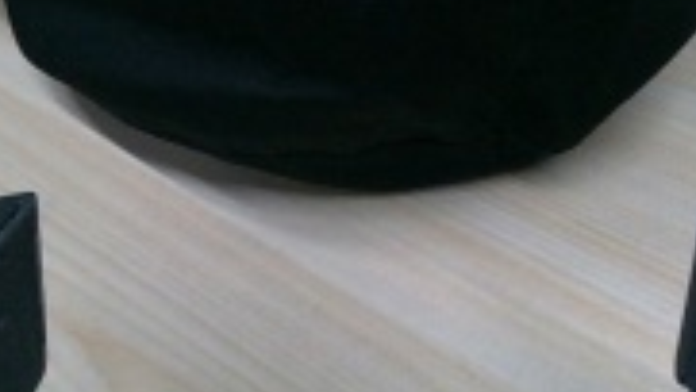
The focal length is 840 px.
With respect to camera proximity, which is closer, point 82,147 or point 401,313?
point 401,313

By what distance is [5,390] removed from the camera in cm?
8.5

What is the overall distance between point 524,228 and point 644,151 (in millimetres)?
38

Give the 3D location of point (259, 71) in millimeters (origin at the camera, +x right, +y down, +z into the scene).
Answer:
(-18, -25, 169)

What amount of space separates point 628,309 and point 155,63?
10.6 centimetres

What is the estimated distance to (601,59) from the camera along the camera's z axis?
0.579 ft

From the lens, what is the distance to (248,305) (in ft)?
0.53

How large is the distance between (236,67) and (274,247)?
3.8 cm

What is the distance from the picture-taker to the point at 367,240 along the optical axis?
0.568 ft

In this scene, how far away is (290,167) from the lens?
0.604ft

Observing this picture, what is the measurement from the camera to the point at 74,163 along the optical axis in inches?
7.33

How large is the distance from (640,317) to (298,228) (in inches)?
2.69

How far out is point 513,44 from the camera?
168 millimetres

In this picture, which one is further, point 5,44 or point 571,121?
point 5,44

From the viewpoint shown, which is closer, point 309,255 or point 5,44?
point 309,255

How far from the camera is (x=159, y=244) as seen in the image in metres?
0.17

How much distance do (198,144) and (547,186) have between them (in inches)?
3.04

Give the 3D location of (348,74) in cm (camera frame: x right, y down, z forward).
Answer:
(0.0, -2.4, 16.5)

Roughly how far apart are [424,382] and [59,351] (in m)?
0.07

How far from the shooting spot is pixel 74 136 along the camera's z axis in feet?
0.63

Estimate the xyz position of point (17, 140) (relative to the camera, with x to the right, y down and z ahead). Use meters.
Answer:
(-0.078, -0.013, 0.191)
